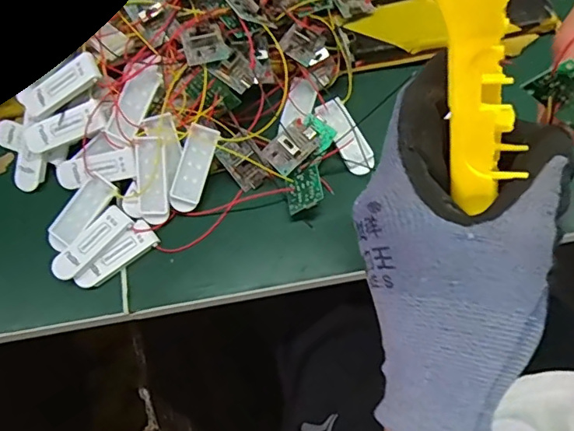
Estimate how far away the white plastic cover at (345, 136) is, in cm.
36.4
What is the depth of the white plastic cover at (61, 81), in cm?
34.3
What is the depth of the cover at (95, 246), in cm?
33.8
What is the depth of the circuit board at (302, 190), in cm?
34.8
